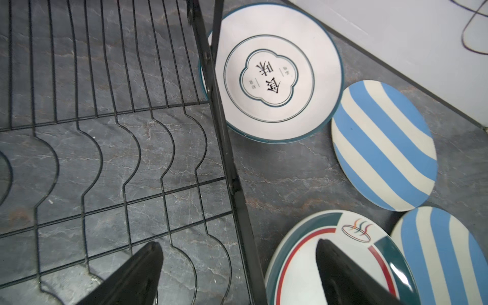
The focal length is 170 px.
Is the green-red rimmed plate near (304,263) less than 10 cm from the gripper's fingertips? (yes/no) No
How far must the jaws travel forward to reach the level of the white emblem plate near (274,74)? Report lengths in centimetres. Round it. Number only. 22
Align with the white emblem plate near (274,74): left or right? right
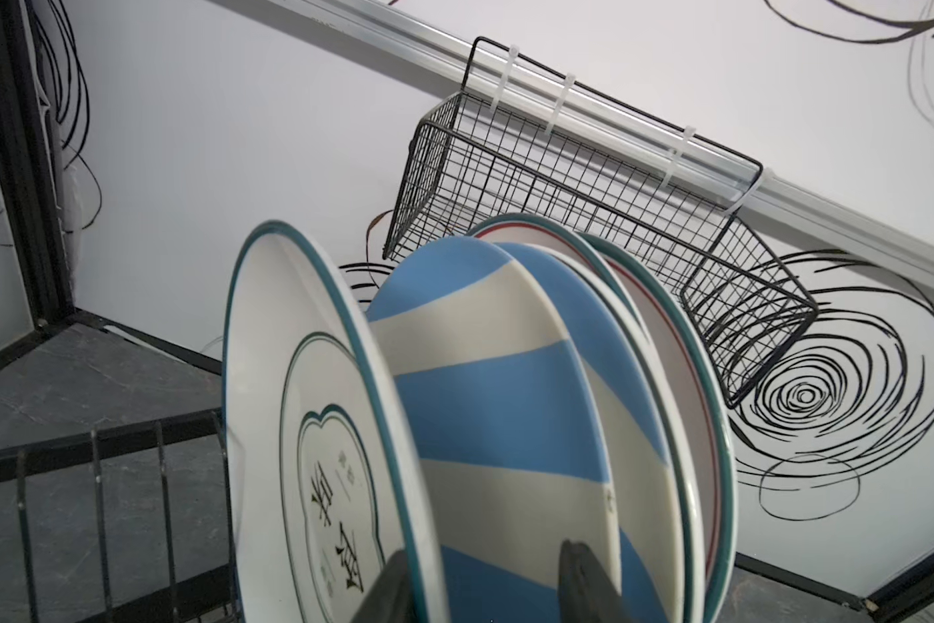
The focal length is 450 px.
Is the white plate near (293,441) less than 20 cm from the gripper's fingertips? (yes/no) Yes
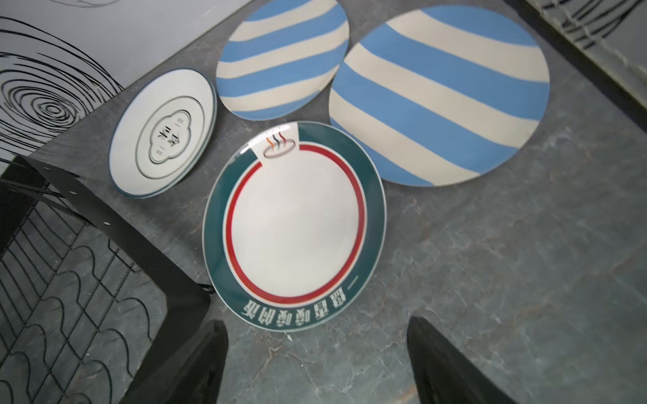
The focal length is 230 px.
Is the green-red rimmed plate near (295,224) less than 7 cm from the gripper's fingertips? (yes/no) No
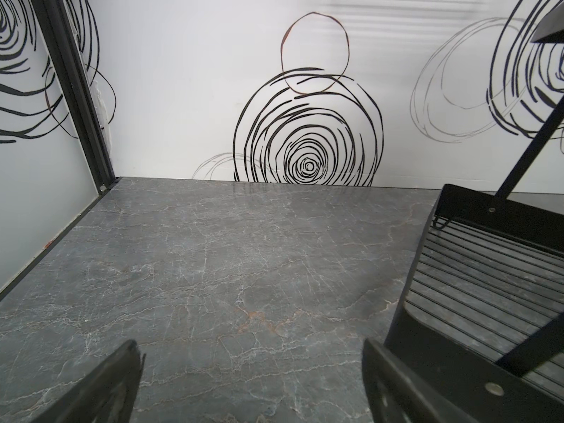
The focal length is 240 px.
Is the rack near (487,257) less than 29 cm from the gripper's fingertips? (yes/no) No
